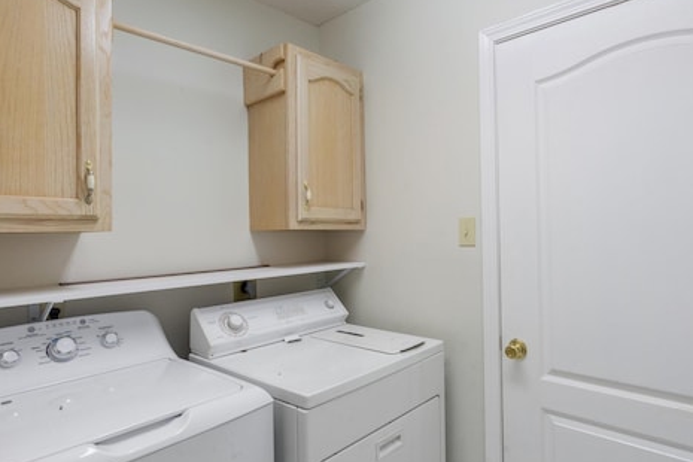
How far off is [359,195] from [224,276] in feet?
2.46

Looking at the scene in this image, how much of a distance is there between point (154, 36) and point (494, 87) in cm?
121

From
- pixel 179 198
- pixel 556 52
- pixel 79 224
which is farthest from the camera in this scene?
pixel 179 198

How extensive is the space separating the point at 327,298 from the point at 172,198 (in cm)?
81

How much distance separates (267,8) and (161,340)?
1.57 meters

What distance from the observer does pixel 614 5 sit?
53.2 inches

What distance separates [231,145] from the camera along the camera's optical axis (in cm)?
193

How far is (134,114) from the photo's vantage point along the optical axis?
164 centimetres

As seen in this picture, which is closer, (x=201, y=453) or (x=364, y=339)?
(x=201, y=453)

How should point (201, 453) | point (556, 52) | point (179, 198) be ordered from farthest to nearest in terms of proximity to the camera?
point (179, 198) → point (556, 52) → point (201, 453)

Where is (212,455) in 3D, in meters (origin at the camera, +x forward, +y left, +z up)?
(1.05, 0.32, -0.53)

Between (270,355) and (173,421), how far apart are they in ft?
1.82

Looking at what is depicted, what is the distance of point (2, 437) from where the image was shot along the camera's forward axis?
3.09ft

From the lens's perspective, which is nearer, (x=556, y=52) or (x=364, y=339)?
(x=556, y=52)

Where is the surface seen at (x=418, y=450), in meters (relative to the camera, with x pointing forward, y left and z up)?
(1.57, -0.26, -0.79)

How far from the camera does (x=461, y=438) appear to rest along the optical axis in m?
1.77

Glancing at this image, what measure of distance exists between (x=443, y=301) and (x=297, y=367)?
27.5 inches

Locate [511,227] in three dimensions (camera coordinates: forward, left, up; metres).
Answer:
(1.59, -0.61, 0.01)

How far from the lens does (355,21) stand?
84.1 inches

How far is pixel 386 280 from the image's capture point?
2.02 metres

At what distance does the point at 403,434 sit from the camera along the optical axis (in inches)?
59.2

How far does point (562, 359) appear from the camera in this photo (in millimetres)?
1489
